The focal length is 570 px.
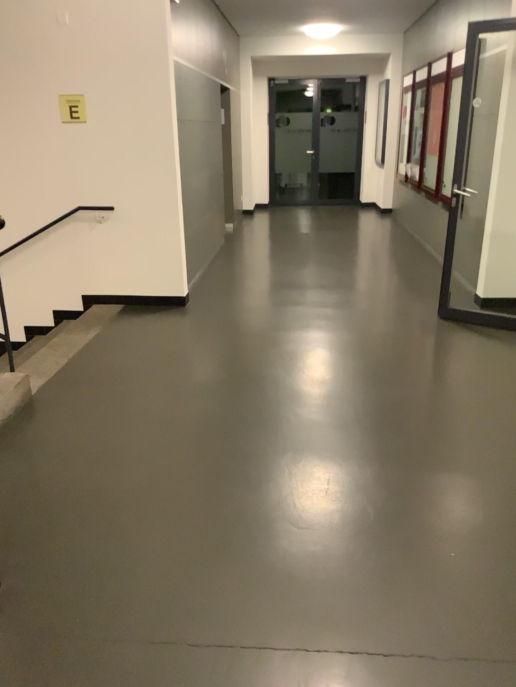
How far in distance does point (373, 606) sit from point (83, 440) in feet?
5.52

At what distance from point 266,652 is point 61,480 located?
50.7 inches

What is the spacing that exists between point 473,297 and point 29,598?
12.7 ft

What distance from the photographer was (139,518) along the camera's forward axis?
2320mm

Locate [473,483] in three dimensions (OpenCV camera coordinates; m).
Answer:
(0.96, 0.65, 2.52)

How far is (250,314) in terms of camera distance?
190 inches

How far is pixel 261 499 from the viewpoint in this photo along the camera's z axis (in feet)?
7.99

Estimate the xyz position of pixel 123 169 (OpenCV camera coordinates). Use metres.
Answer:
(-1.15, -1.44, 4.91)

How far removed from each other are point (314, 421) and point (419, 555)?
1082mm

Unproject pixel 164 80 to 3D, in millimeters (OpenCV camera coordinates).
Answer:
(-750, -2064, 4582)

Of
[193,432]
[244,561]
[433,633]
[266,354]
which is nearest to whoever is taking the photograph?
[433,633]

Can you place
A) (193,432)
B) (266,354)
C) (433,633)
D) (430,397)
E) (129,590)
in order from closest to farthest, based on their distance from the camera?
(433,633), (129,590), (193,432), (430,397), (266,354)

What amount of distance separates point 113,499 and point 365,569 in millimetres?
1094

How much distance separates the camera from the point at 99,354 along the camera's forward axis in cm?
403

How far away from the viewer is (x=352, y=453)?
2.77 meters

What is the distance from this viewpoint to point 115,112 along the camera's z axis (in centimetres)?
484

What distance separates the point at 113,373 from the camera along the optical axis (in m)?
3.71

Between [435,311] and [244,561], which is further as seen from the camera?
[435,311]

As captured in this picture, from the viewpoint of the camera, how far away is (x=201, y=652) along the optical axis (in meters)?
1.72

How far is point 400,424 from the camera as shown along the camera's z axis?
3.03 metres

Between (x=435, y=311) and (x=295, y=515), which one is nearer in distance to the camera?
(x=295, y=515)

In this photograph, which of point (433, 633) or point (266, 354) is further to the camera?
point (266, 354)

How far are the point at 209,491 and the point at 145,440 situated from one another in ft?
1.86
